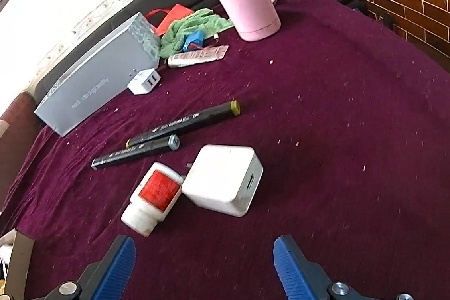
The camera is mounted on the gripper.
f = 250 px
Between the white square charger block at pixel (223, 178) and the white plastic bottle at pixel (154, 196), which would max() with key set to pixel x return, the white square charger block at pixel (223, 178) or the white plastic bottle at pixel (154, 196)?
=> the white square charger block
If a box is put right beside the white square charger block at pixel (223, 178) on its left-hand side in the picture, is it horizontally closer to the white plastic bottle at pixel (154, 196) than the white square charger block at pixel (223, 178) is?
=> yes
